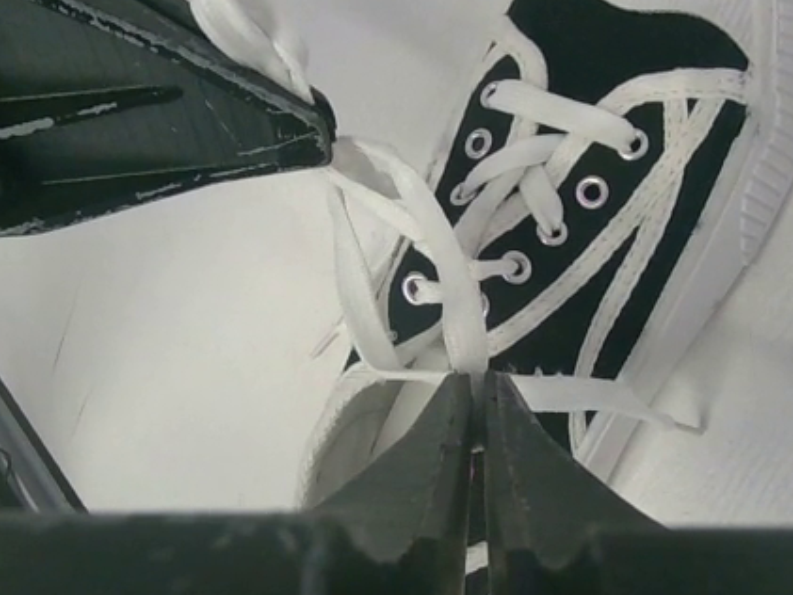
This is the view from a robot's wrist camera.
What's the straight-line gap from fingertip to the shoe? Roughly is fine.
About 8 cm.
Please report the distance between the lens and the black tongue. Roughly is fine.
Roughly 20 cm.
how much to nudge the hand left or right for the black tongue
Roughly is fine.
Estimate: 3 cm to the right.
